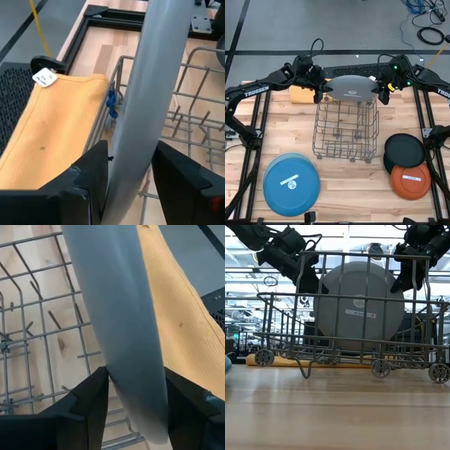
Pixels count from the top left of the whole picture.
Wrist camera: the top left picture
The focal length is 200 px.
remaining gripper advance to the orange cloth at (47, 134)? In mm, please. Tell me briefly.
About 207 mm, forward only.
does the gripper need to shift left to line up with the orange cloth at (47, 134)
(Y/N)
Y
